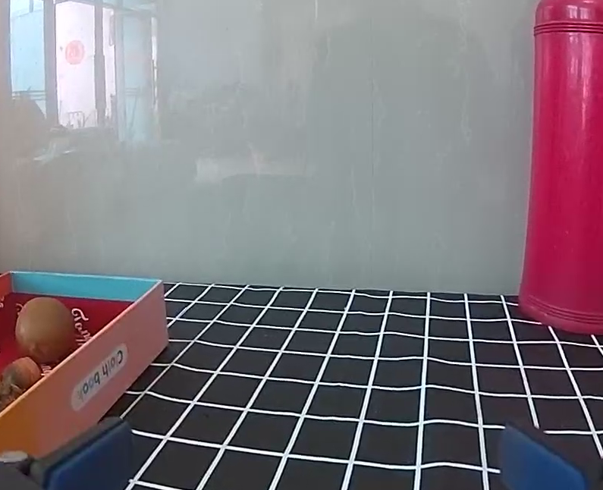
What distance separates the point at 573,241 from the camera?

approx. 47 cm

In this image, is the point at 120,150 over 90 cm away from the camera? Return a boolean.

false

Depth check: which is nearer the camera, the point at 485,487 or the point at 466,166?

the point at 485,487

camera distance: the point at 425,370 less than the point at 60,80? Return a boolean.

true

